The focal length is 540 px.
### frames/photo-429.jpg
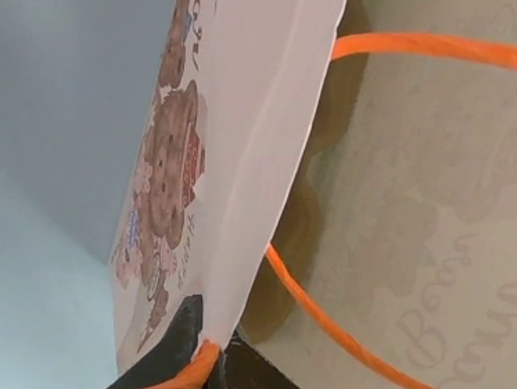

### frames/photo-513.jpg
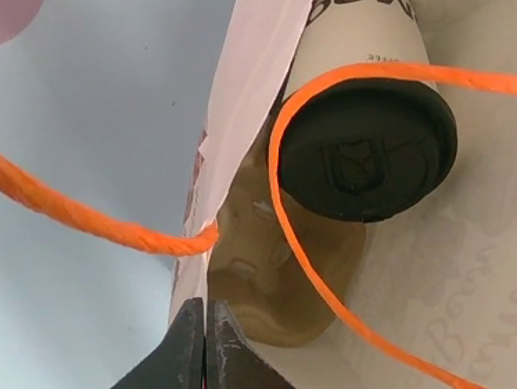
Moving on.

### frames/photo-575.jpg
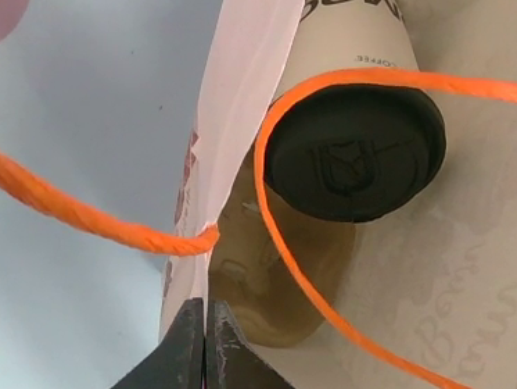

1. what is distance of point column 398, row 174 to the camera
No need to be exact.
About 0.24 m from the camera.
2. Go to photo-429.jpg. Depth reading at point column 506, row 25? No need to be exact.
I'd estimate 0.24 m.
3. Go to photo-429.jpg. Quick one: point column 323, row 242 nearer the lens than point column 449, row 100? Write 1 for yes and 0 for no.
0
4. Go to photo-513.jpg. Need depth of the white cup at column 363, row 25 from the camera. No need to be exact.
I'd say 0.29 m.
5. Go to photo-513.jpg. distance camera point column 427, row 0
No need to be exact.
I'd say 0.32 m.
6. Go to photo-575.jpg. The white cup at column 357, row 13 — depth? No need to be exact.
Roughly 0.26 m from the viewpoint.
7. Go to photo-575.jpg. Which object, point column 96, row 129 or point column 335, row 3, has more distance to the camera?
Point column 96, row 129 sits farther back.
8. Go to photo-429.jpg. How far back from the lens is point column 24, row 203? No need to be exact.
0.31 m from the camera.
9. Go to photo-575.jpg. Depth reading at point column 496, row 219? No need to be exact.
Roughly 0.23 m.
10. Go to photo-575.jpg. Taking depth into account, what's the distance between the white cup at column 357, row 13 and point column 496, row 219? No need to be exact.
Roughly 0.11 m in a straight line.
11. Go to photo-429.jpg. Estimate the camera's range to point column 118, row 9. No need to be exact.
About 0.31 m from the camera.
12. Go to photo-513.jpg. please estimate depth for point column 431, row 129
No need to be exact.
About 0.25 m from the camera.
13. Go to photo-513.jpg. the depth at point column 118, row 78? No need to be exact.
It's 0.36 m away.
